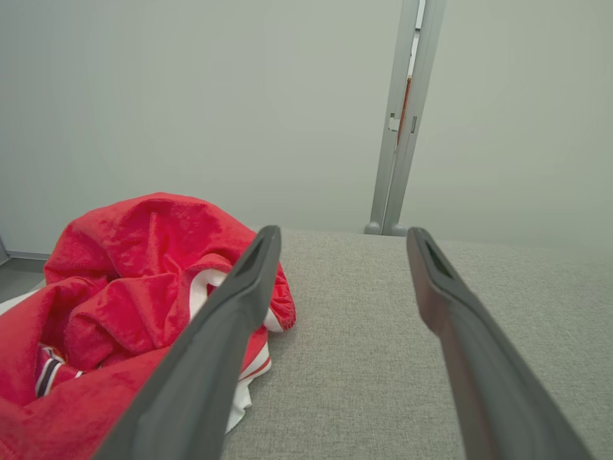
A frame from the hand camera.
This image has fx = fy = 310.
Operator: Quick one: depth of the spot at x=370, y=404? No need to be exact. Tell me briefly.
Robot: It's 22 centimeters away.
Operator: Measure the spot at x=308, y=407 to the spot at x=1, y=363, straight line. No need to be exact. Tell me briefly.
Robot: That's roughly 18 centimeters.
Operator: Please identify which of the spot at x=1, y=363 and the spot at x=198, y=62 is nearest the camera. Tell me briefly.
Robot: It's the spot at x=1, y=363.
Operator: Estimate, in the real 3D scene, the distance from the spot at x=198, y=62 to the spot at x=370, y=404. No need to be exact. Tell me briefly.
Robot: It comes to 66 centimeters.
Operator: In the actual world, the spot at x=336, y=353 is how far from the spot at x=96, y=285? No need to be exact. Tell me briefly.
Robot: Around 22 centimeters, point to point.
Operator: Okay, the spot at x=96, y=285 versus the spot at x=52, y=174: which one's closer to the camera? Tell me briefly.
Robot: The spot at x=96, y=285, by the look of it.
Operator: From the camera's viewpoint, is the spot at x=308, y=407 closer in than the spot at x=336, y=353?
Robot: yes
